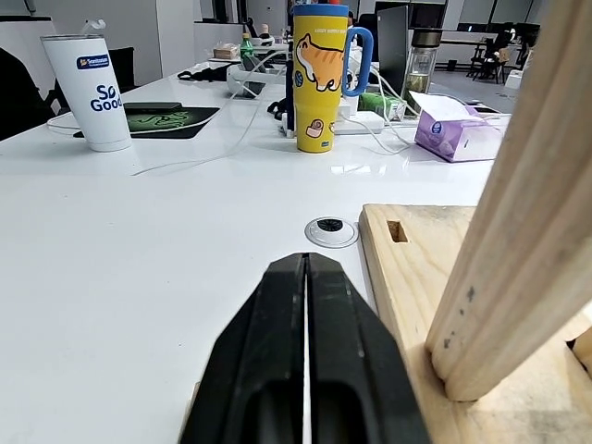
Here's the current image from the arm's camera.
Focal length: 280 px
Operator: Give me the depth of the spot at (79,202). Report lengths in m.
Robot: 0.341 metres
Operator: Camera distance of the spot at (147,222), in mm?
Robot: 308 millimetres
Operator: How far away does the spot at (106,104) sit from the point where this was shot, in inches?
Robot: 17.8 inches
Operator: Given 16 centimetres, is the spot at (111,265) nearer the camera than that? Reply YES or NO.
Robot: NO
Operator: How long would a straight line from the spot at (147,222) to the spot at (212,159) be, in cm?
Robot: 19.7 centimetres
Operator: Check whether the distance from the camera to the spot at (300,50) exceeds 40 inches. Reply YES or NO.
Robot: NO
